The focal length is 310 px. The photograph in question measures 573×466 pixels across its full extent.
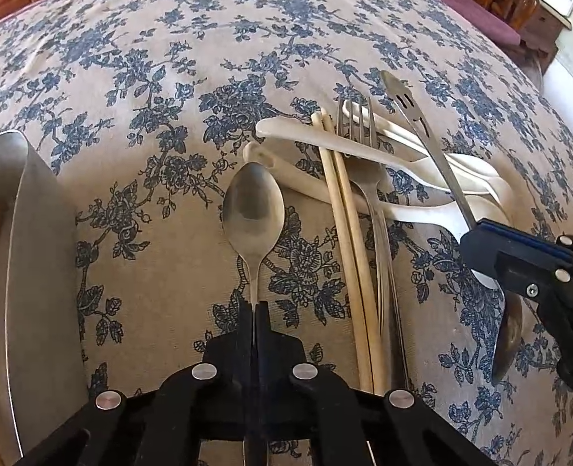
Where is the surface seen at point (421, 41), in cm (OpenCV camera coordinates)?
(15.7, -21.1, 27.1)

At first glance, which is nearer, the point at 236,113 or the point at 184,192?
the point at 184,192

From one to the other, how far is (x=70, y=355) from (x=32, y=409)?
1.62 inches

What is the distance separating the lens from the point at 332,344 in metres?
0.128

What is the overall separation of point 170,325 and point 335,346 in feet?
0.238

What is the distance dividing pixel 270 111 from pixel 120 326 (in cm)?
15.1

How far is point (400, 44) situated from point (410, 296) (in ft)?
0.837

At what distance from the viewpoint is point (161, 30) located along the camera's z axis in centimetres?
22.8

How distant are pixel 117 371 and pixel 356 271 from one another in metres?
0.119

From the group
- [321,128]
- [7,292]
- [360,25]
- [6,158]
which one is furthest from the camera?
[360,25]

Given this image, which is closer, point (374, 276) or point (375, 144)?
point (374, 276)

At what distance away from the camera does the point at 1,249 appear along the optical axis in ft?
0.400

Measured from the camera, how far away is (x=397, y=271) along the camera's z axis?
0.147 meters

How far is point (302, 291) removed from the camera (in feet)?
0.450

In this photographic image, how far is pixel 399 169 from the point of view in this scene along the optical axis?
176 mm

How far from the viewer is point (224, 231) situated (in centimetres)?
14.1

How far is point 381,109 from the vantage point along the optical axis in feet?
0.658

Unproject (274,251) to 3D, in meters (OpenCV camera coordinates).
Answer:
(-0.005, 0.009, 0.144)

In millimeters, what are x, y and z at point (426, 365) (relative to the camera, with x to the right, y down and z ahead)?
(68, 62, 127)

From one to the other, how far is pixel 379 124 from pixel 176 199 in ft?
0.445

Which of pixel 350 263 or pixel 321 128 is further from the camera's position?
pixel 321 128

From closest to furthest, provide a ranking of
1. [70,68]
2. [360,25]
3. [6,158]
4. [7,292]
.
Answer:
1. [7,292]
2. [6,158]
3. [70,68]
4. [360,25]

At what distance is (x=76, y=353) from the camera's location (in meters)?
0.105
